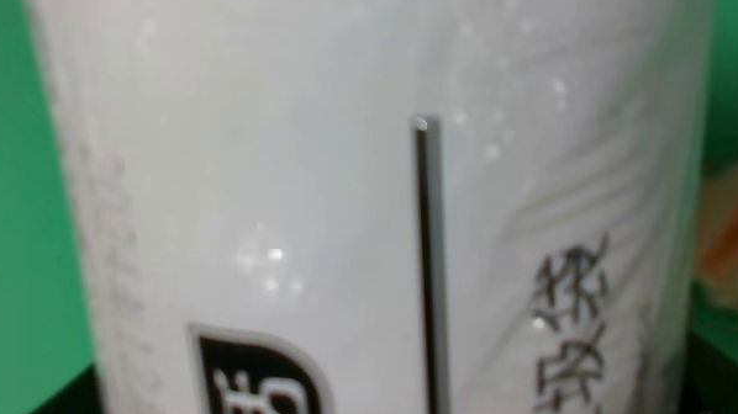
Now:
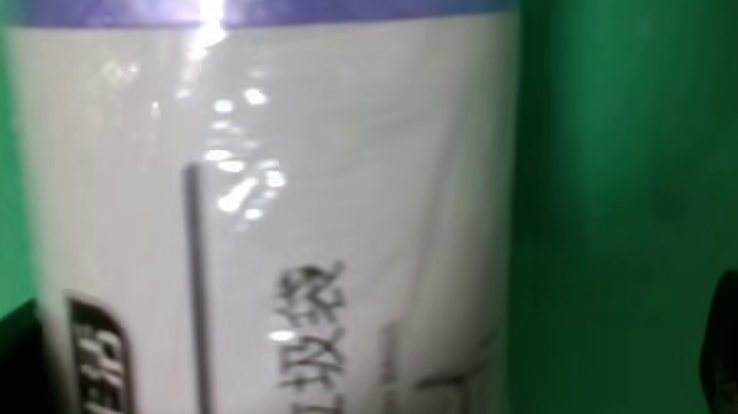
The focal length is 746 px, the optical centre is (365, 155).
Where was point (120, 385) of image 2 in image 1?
moved
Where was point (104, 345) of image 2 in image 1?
moved
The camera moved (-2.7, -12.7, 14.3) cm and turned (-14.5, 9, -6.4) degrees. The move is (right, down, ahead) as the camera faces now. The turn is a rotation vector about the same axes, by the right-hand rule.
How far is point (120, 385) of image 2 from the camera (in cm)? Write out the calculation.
Same point in image 1: it moved, so can't triangulate
Depth by eye: about 8.8 cm
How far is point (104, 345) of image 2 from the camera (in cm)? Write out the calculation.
Same point in image 1: it moved, so can't triangulate
Depth by eye: about 8.8 cm
